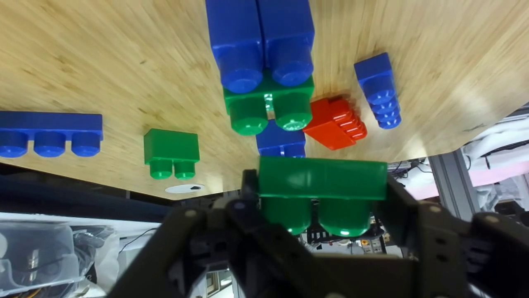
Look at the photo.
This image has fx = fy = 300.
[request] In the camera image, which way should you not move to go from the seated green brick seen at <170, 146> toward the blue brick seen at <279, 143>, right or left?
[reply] Left
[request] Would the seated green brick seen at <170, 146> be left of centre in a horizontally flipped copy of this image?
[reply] No
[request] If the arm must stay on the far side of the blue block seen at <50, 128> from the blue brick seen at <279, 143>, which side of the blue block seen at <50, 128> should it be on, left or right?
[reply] Left
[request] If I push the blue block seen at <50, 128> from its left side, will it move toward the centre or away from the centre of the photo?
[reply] Toward the centre
